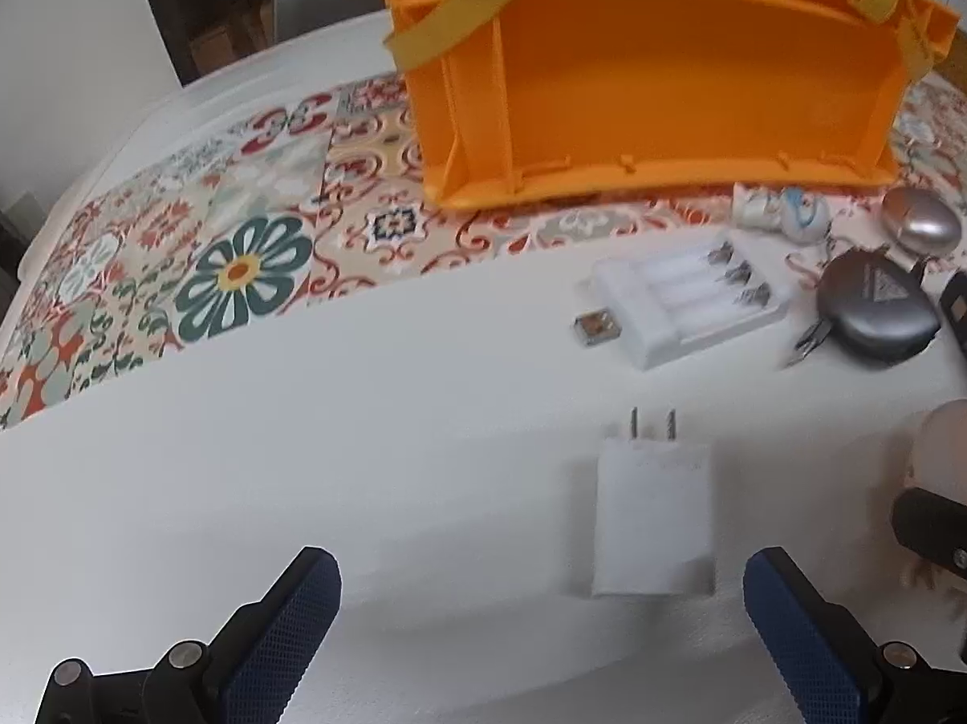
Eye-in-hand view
To fit around the white charger seen at (652, 484), the fingers should spread 1.3 inches.
When the white charger seen at (652, 484) and the orange crate are compared by distance to the camera, the closer is the white charger.
The grey key fob appears at a camera distance of 6.5 inches.
